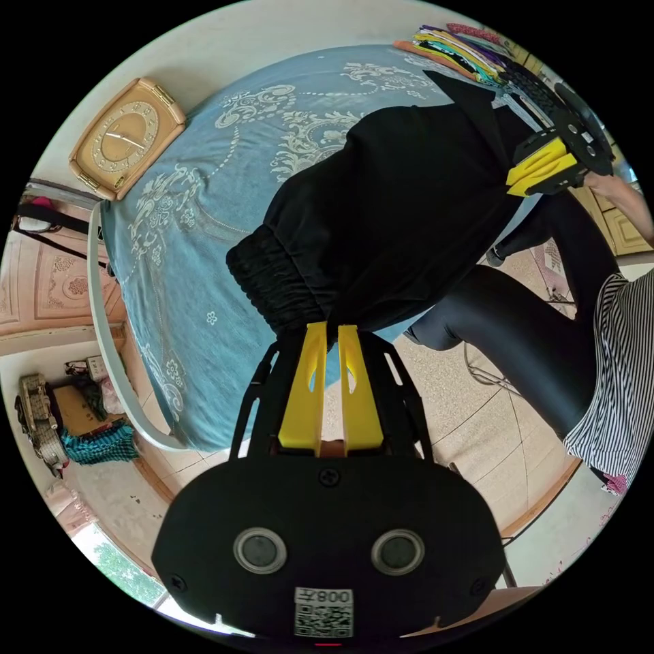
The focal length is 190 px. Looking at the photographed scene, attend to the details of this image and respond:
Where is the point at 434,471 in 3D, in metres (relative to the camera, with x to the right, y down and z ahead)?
(0.033, 0.044, 0.046)

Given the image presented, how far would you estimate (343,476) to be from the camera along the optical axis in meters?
0.047

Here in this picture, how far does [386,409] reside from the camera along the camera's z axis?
0.240 ft

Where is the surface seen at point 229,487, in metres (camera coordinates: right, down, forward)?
(-0.030, 0.046, 0.041)

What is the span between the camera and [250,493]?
41 mm

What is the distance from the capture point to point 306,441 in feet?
0.204

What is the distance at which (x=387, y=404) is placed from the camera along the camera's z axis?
75mm

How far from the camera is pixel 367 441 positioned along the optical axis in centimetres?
6.3

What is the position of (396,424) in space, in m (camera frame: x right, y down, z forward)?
(0.026, 0.035, 0.067)

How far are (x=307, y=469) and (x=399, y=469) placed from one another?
28 mm

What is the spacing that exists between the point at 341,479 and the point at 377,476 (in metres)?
0.011

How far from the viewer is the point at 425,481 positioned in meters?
0.043

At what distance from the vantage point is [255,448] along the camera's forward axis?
5.8 cm

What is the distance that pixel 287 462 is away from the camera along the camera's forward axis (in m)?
0.050
